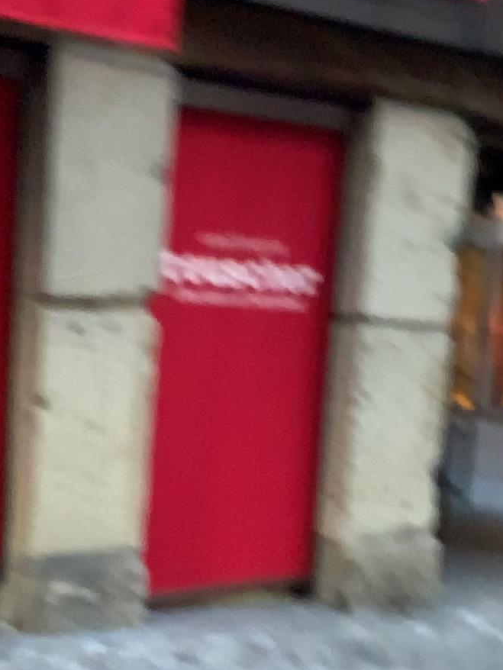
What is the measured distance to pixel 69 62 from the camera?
14.9 ft

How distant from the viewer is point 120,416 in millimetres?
4848

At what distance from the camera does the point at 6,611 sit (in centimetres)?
452

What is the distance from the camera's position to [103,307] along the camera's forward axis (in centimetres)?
472
